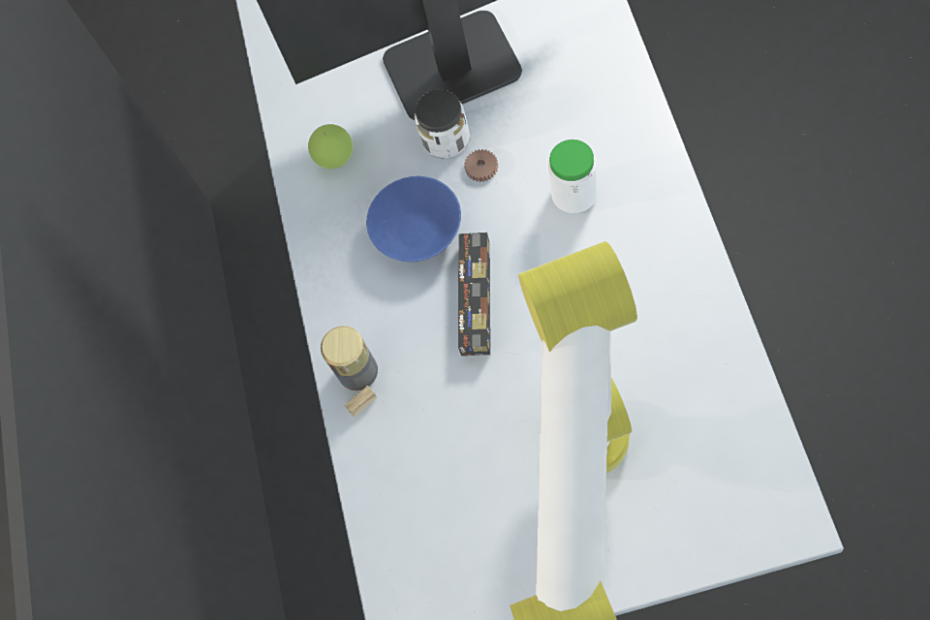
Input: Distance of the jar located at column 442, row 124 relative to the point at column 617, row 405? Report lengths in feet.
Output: Straight line: 1.9 ft.
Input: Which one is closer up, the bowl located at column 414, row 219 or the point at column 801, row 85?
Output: The bowl located at column 414, row 219, I think.
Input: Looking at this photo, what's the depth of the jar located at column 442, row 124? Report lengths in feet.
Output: Its depth is about 6.1 ft.
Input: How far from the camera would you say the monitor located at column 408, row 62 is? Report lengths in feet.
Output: Approximately 6.6 ft.
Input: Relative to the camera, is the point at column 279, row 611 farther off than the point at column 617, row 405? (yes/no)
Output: Yes.
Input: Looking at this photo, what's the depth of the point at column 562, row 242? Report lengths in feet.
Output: 6.1 ft or so.
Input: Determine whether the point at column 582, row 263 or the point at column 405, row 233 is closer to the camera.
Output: The point at column 582, row 263, I think.
